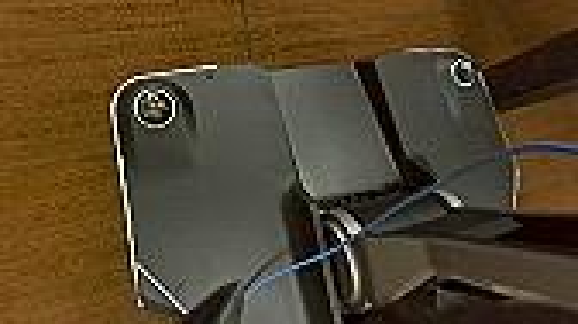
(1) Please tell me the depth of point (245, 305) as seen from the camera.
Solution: approx. 38.1 cm
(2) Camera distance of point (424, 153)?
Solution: approx. 52.2 cm
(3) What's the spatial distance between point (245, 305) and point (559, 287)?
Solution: approx. 30.6 cm
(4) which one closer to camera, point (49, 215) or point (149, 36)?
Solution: point (49, 215)
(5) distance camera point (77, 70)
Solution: approx. 55.3 cm
